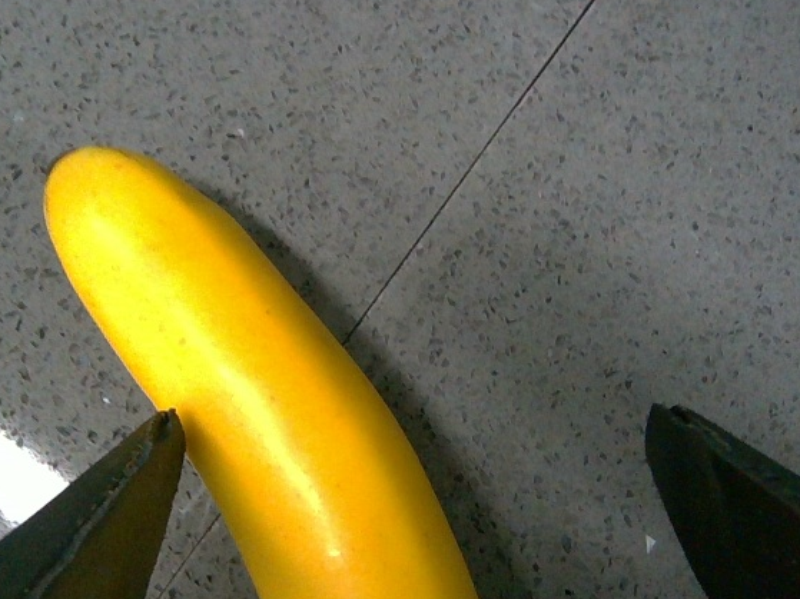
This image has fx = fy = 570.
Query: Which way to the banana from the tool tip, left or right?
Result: left
